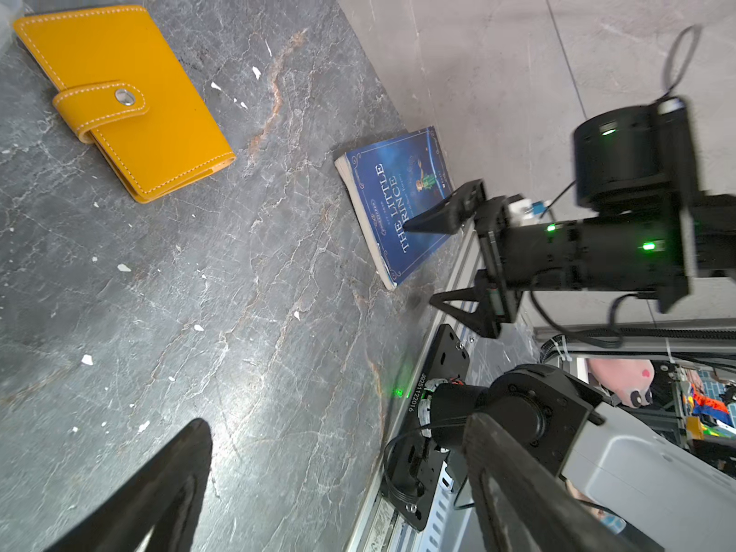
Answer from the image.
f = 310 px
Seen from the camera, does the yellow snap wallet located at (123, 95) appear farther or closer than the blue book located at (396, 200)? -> closer
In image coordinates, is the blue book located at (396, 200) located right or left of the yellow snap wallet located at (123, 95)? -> right
